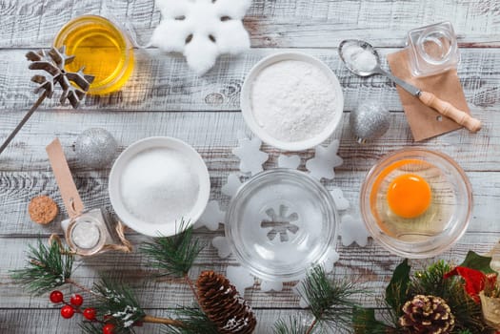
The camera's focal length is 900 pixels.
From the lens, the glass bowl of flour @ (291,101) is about 81.4 cm away.
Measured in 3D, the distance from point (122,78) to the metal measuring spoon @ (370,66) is 23.2 cm.
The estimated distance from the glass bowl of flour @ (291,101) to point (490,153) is 19.5 cm.
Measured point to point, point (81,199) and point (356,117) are 27.0 cm apart.
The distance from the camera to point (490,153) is 84.5 cm.
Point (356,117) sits 81.8 cm from the camera.
